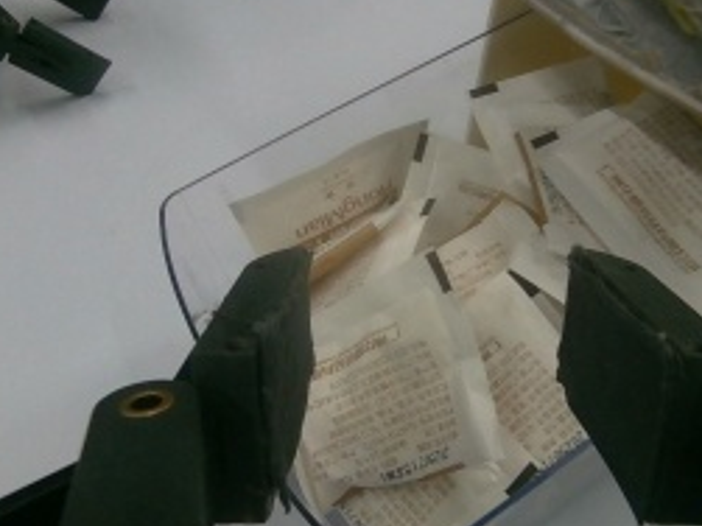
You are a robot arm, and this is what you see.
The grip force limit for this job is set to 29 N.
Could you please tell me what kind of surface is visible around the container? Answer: A plain white surface
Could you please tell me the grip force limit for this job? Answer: 29 N
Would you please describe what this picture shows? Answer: Dark gripper fingers reach over a clear container filled with small, pale printed sachets.
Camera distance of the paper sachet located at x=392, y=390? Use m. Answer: around 0.147 m
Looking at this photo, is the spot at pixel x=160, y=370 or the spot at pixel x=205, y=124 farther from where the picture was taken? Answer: the spot at pixel x=205, y=124
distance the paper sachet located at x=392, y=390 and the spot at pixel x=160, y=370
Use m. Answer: around 0.096 m
